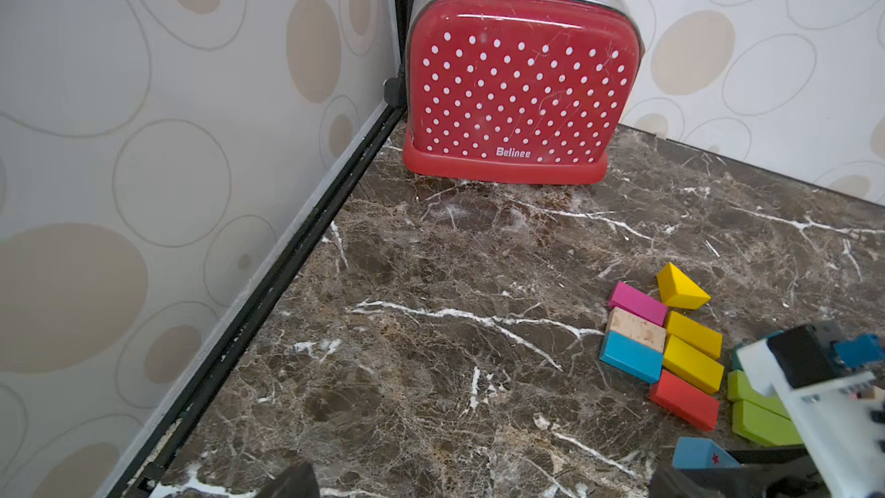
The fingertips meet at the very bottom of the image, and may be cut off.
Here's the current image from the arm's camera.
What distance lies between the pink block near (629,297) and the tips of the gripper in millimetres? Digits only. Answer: 343
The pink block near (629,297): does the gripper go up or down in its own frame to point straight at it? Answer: down
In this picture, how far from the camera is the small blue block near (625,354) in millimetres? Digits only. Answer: 356
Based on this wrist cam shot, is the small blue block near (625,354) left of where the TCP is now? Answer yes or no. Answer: no
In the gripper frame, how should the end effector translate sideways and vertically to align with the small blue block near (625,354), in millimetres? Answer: 155 to the right and 127 down
